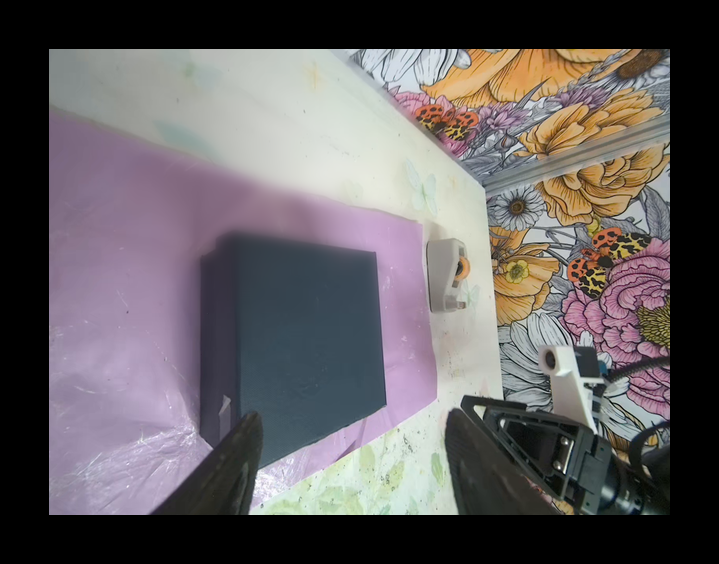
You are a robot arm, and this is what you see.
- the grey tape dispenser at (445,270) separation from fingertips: 385 mm
